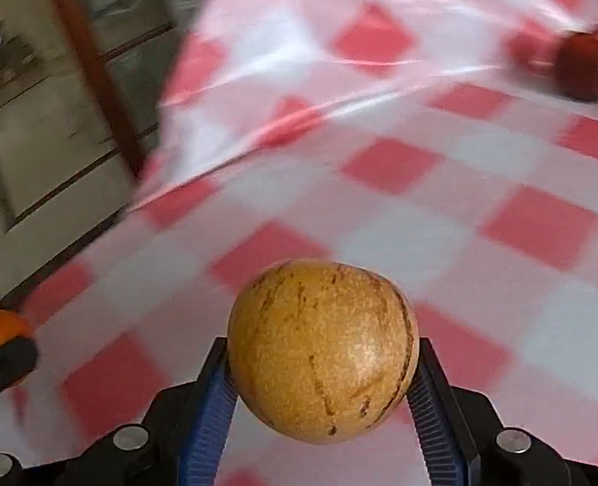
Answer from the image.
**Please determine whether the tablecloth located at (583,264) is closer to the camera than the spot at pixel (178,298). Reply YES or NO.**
YES

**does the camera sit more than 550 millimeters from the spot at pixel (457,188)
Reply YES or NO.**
NO

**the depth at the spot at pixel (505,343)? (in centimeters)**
Roughly 18.9 centimeters

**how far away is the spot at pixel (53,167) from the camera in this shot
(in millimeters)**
Roughly 2210 millimeters

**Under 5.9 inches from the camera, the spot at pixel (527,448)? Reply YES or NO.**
YES

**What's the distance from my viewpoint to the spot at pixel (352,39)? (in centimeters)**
Roughly 35.2 centimeters

